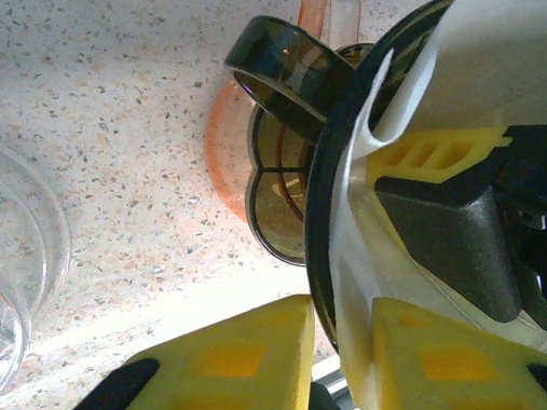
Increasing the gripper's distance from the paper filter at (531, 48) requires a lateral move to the left.
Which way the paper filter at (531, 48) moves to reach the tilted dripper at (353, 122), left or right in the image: left.
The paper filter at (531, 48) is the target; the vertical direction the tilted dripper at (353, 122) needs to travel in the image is up.
